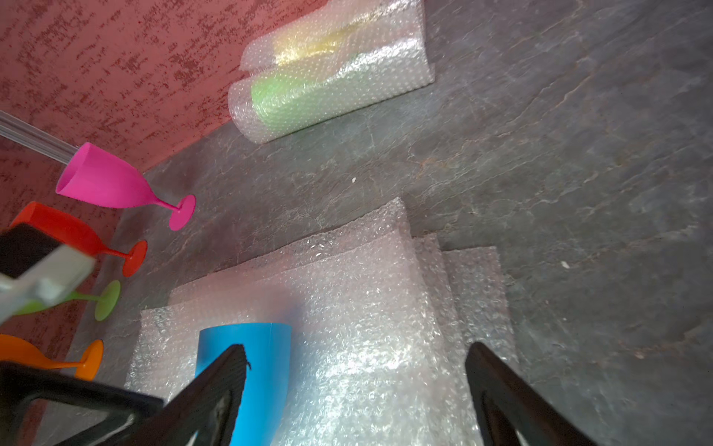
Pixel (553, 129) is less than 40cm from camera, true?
yes
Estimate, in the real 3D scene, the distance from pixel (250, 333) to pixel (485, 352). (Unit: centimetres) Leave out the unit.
19
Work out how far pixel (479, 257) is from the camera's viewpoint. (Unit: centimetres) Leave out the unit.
23
